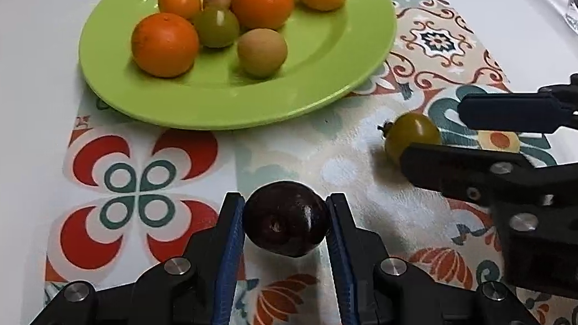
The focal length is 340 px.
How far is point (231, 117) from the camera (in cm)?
15.5
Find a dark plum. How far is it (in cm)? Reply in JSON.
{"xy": [285, 219], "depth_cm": 10.6}
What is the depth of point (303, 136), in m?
0.173
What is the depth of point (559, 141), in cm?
16.8
